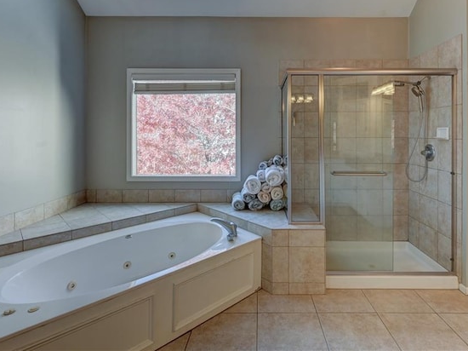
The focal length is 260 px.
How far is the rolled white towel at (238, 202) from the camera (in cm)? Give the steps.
Opposite edges: (238, 191), (238, 210)
True size ~ 19.6 cm
Size in the image = 210 - 191 = 19 px
Distance = focal length * true size / size in the image = 260 * 19.6 / 19 = 268.2 cm
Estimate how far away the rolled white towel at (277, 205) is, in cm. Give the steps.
Opposite edges: (269, 204), (286, 204)
True size ~ 17.0 cm
Size in the image = 286 - 269 = 17 px
Distance = focal length * true size / size in the image = 260 * 17.0 / 17 = 260.0 cm
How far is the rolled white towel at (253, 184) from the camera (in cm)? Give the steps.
Opposite edges: (252, 174), (252, 194)
True size ~ 19.7 cm
Size in the image = 194 - 174 = 20 px
Distance = focal length * true size / size in the image = 260 * 19.7 / 20 = 256.1 cm
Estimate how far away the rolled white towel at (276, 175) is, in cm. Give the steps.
Opposite edges: (274, 165), (274, 186)
True size ~ 21.2 cm
Size in the image = 186 - 165 = 21 px
Distance = focal length * true size / size in the image = 260 * 21.2 / 21 = 262.5 cm
